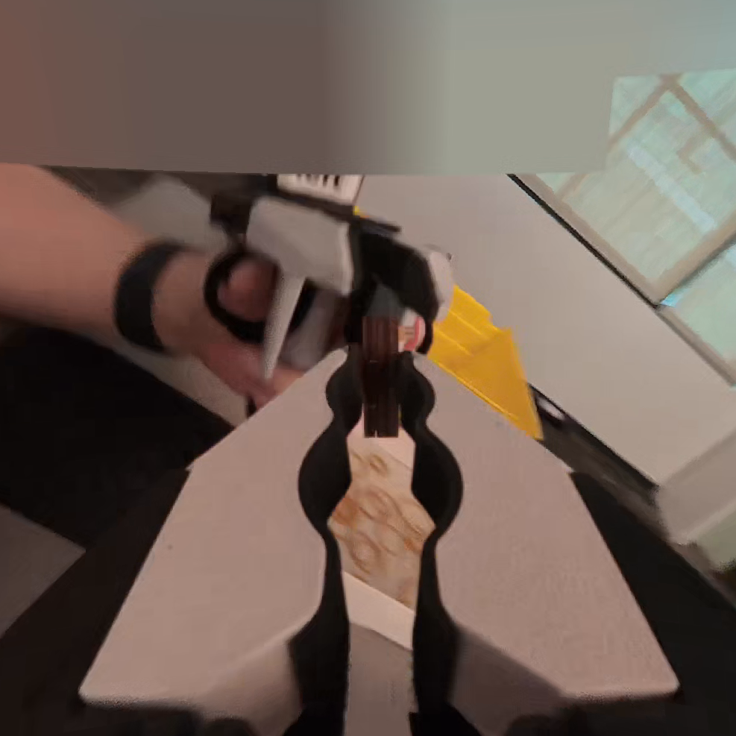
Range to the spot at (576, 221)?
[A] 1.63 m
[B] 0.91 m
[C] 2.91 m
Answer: C
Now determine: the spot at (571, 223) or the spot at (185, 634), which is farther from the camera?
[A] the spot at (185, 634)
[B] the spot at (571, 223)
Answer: B
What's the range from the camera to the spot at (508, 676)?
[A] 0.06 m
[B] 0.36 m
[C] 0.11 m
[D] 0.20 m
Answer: A
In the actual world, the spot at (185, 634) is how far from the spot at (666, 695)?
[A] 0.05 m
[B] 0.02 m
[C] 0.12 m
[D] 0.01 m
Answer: A
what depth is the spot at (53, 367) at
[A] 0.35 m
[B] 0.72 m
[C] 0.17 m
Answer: A
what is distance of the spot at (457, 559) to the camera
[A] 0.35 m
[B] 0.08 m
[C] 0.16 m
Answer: B
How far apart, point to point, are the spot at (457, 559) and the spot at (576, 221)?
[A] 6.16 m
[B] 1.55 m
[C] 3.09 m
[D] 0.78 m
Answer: C
